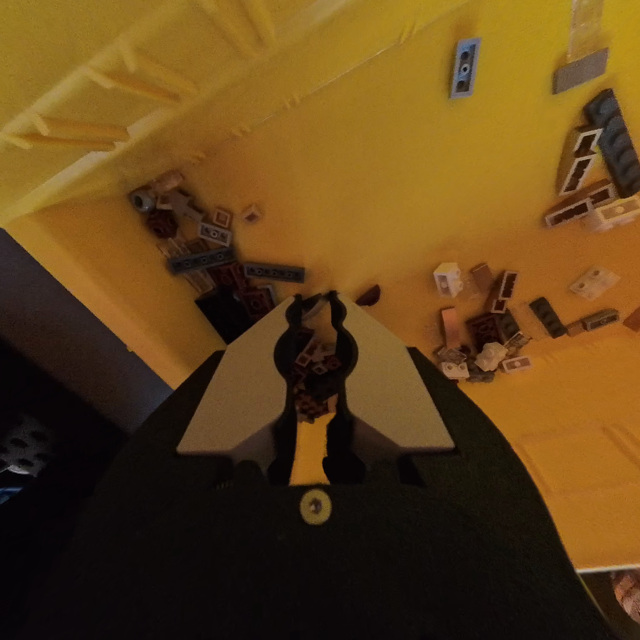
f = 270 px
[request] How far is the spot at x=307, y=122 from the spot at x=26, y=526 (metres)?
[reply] About 0.328m
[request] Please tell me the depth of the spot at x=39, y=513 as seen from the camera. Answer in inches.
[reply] About 8.1in
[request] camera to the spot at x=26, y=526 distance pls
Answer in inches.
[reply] About 7.8in
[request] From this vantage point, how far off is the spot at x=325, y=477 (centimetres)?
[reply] About 17.7cm
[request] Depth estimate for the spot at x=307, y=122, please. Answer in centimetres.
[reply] About 11.2cm
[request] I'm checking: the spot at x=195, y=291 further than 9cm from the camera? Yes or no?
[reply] Yes
